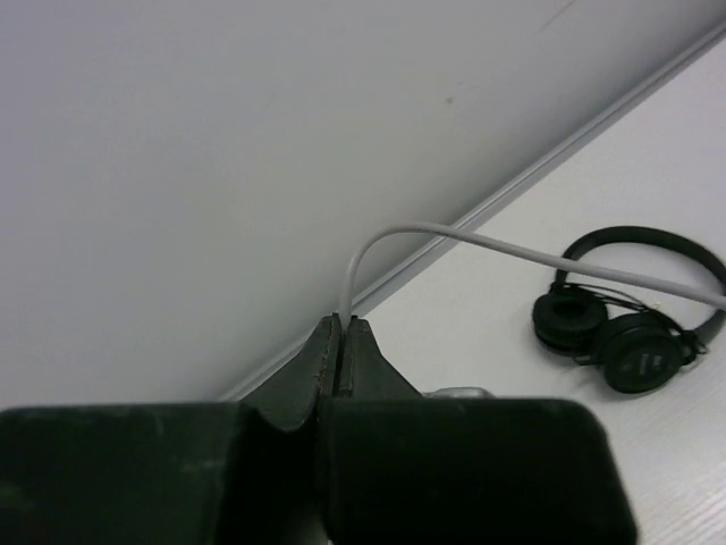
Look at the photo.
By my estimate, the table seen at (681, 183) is 481 mm from the camera.
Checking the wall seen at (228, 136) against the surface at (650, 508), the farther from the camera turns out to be the wall seen at (228, 136).
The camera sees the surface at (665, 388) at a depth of 387 mm.
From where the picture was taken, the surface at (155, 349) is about 552 mm away.
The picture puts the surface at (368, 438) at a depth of 33 mm.
